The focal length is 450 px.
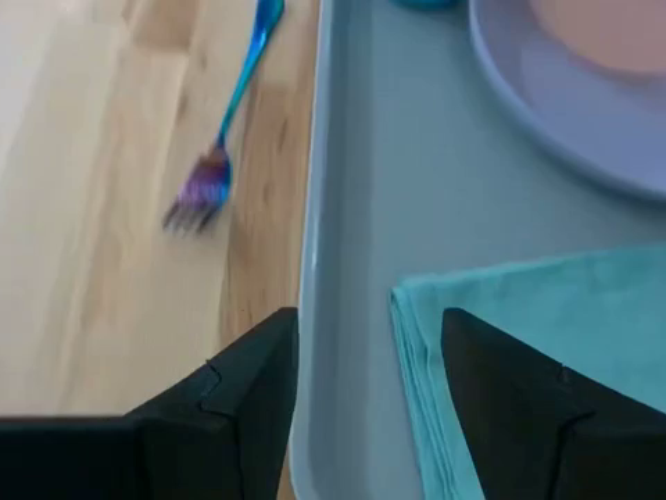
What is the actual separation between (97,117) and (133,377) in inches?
6.35

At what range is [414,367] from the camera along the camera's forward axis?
0.744ft

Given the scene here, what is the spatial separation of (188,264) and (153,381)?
0.207ft

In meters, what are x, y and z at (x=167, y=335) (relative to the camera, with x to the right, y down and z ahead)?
(-0.086, 0.044, 0.232)

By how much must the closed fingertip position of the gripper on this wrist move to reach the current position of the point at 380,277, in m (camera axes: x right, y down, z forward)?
(0.016, -0.005, 0.140)

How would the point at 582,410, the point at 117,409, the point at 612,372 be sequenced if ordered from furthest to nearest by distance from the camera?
the point at 612,372, the point at 117,409, the point at 582,410

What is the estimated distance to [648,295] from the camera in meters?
0.258

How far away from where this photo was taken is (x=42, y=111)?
27.5 centimetres

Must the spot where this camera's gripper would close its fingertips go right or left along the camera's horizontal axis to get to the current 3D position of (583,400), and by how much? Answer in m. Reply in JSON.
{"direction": "right", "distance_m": 0.024}

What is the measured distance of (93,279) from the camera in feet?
0.784

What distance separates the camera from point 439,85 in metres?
0.305

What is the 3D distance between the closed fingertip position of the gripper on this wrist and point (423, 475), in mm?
135

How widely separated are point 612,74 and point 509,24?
0.279ft

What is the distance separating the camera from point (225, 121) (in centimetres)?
28.3

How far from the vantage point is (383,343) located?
235mm

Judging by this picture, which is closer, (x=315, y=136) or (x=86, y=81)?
(x=315, y=136)

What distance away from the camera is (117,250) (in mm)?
246

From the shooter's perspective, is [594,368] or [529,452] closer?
[529,452]

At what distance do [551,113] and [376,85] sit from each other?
12.2cm

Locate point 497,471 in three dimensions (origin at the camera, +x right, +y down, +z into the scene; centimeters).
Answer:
(2.9, 3.9, 7.8)

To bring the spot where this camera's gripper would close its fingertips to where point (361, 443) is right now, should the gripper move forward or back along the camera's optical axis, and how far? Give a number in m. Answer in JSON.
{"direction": "forward", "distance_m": 0.104}

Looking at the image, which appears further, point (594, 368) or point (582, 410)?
point (594, 368)

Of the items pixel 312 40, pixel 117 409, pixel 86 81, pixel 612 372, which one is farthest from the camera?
pixel 312 40

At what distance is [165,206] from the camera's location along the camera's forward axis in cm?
25.9

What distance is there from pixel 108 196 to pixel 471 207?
21.3 cm

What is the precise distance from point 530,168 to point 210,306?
8.48 inches

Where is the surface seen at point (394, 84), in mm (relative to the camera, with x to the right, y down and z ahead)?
(41, -111, 302)
